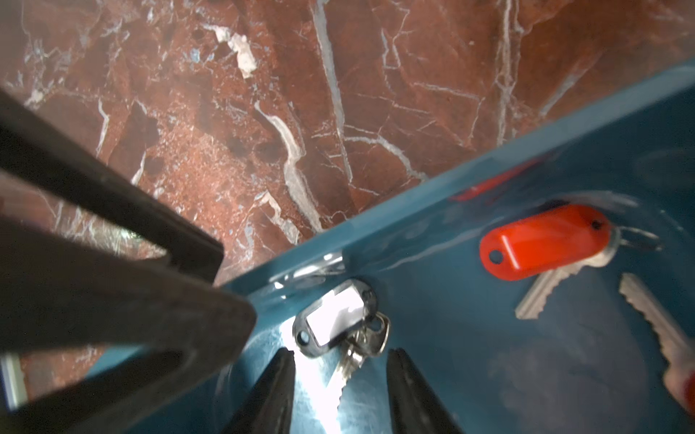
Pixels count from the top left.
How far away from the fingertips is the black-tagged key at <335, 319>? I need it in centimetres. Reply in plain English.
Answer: Something like 2.3 cm.
